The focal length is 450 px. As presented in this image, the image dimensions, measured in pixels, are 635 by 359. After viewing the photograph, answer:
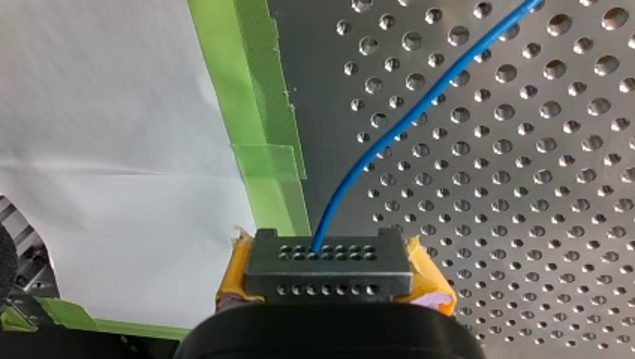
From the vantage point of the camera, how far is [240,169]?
11.26 inches

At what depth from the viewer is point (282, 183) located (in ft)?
0.93

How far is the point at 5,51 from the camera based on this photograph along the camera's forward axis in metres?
0.28

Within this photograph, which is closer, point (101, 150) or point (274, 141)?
point (274, 141)

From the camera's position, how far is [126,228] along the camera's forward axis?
1.211ft

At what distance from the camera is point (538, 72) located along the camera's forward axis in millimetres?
204

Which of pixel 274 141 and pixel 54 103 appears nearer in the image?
pixel 274 141

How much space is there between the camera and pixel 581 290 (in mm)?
288

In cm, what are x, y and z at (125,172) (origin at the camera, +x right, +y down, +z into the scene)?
(-13.9, -1.4, 32.4)

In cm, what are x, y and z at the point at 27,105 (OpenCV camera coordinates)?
(-20.0, -6.0, 31.0)

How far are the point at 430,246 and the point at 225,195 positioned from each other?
5.52 inches

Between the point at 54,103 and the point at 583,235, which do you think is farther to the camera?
the point at 54,103

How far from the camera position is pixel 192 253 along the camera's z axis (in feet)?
1.19

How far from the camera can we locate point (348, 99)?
23.5cm

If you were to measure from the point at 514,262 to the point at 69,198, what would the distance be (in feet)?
1.12

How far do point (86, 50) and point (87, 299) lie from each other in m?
0.30

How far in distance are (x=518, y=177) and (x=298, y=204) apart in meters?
0.13

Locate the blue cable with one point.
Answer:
(403, 118)
